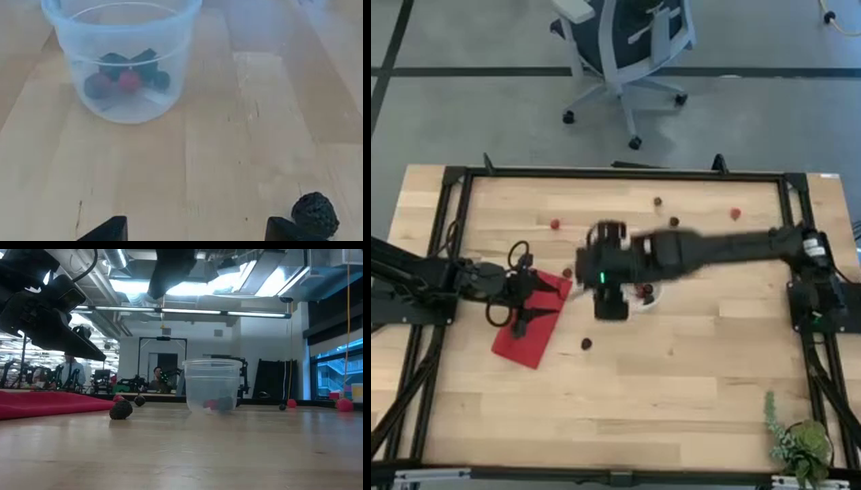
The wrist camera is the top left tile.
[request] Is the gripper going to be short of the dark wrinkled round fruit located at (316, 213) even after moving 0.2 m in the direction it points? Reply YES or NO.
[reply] NO
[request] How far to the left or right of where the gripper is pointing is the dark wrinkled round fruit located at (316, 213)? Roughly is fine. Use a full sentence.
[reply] In the left-right direction, the dark wrinkled round fruit located at (316, 213) is displaced from the claw by 7 cm right.
